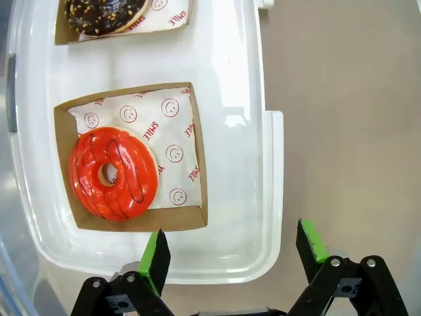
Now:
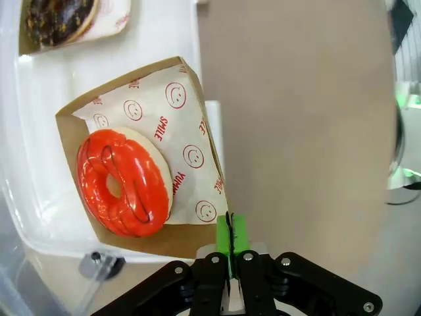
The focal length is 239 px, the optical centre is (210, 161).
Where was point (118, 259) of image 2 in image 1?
hidden
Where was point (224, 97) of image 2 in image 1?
[282, 109]
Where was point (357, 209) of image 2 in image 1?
[394, 228]
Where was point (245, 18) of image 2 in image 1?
[304, 29]
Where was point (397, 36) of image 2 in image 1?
out of view
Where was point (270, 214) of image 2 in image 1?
[315, 233]
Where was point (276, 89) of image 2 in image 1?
[332, 104]
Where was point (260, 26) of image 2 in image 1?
[318, 39]
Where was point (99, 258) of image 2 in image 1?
hidden
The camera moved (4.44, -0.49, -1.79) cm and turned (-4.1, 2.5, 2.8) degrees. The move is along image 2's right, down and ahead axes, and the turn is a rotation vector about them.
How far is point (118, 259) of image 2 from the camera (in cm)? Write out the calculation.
In image 1: hidden, so can't triangulate
Depth ≈ 26.1 cm
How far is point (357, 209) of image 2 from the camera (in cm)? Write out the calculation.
In image 1: (394, 228)
Lens distortion: too large to triangulate
Depth ≈ 29.6 cm
